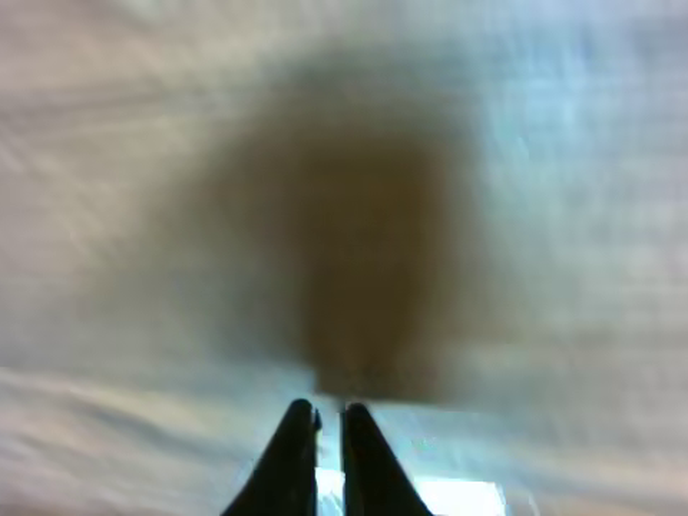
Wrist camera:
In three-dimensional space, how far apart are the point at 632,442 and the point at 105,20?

Roughly 145mm

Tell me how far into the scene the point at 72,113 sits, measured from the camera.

Roughly 102mm

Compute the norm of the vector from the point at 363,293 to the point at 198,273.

Roughly 38mm

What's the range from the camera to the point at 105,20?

Roughly 97mm

